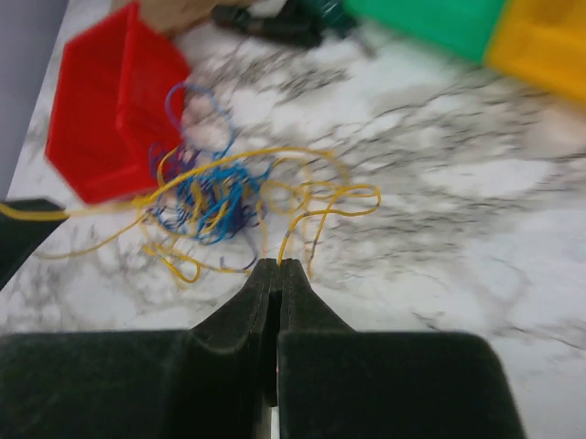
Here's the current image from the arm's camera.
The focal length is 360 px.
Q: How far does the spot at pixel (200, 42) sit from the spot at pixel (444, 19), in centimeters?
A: about 28.2 centimeters
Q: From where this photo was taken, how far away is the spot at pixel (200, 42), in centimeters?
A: about 40.7 centimeters
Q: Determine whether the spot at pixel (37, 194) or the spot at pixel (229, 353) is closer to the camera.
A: the spot at pixel (229, 353)
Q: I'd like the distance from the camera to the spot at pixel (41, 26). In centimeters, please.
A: about 63.1 centimeters
